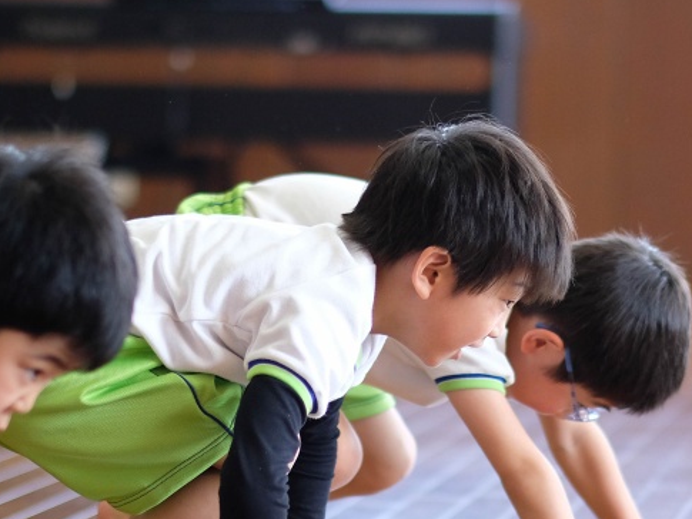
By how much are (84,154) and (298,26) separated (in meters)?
4.54

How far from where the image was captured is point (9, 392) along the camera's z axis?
4.81ft

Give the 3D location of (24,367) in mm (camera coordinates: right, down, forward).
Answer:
(-254, 85, 1460)

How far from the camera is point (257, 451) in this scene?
1.61 meters

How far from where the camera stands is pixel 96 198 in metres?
1.44

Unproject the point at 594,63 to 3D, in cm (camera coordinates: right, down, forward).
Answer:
(93, -73, 692)

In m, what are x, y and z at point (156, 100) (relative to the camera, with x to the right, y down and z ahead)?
(-0.65, -0.55, 6.41)

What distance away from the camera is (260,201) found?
2294 mm

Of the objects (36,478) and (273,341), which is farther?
(36,478)

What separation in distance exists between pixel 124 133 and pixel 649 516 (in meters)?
4.00

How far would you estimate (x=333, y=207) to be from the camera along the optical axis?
2258 millimetres

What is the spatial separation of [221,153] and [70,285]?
17.6 ft

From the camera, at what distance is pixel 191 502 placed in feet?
6.09

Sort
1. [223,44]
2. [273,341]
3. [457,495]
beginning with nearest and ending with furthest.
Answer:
[273,341] < [457,495] < [223,44]

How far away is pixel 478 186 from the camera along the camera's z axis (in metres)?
1.76

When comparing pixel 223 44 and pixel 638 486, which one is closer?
pixel 638 486

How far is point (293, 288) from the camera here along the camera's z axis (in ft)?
5.69

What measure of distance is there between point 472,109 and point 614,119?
866mm

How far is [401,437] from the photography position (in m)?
2.33

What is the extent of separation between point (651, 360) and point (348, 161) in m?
4.96

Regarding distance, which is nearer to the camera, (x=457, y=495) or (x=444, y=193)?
(x=444, y=193)

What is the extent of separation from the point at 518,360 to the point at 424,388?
16 cm

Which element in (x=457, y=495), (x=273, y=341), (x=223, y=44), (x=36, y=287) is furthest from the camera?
(x=223, y=44)
